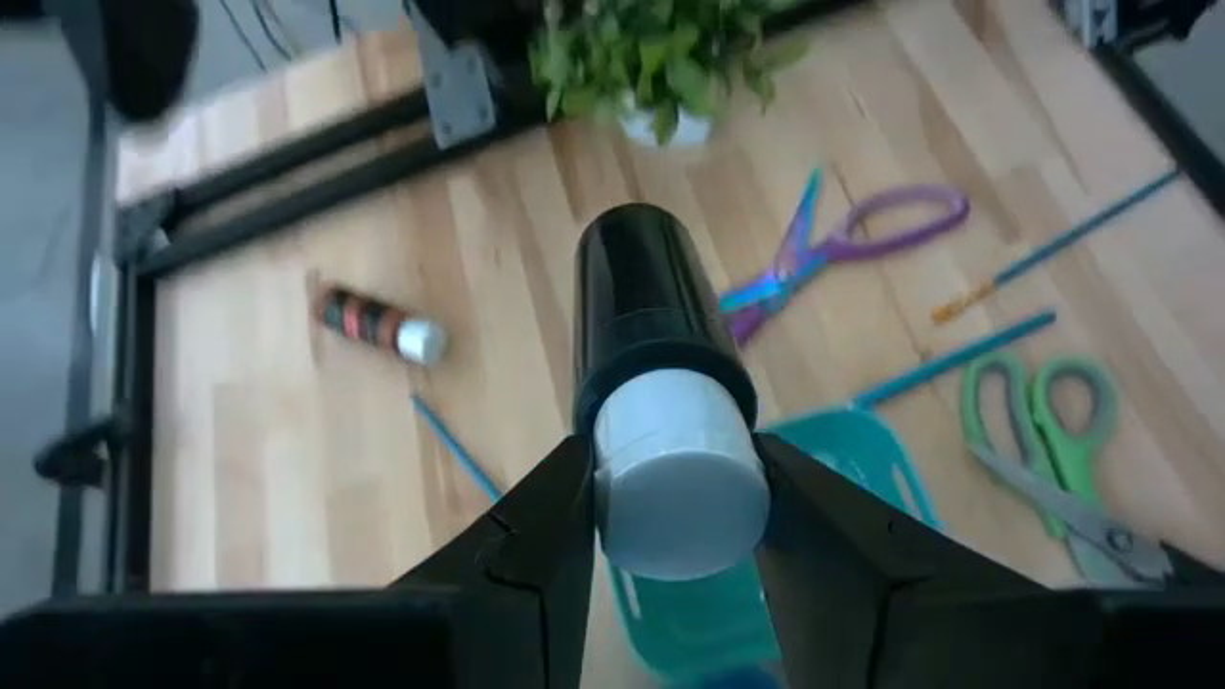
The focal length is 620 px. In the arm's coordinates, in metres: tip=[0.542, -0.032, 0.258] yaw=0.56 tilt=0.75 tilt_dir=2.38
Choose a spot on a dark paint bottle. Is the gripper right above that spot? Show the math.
Dark paint bottle: pixel (651, 374)
Going straight down, the gripper lands at: (675, 458)
Gap right in the picture: about -0.002 m
Gap up in the picture: about 0.012 m
Picture right, in the arm's axes = (cos(yaw), sin(yaw)) = (cos(0.56), sin(0.56)) = (0.847, 0.531)
Picture up, in the arm's axes = (-sin(yaw), cos(yaw)) = (-0.531, 0.847)
Move = gap right * picture right + gap up * picture up = -0.002 * (0.847, 0.531) + 0.012 * (-0.531, 0.847) = (-0.008, 0.009) m
New position = tip + move = (0.542, -0.032) + (-0.008, 0.009) = (0.534, -0.023) m
Distance to move = sqrt((-0.008)^2 + 0.009^2) = 0.012 m
Lined up (within 0.02 m)? 0.012 < 0.02, so yes
